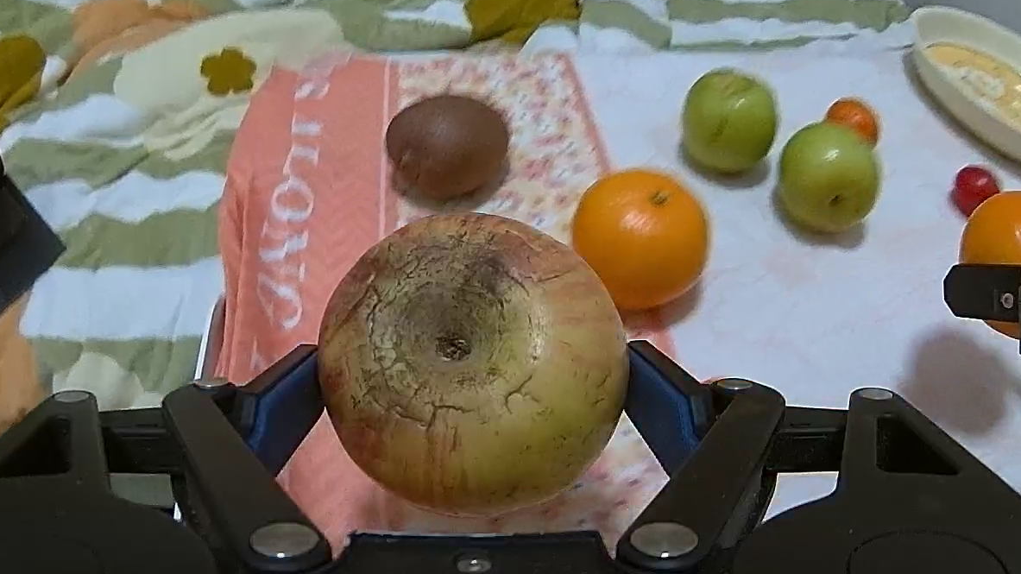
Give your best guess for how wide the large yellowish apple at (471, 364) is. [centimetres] Approximately 6.5 centimetres
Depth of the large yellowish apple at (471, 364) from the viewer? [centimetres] Approximately 12.0 centimetres
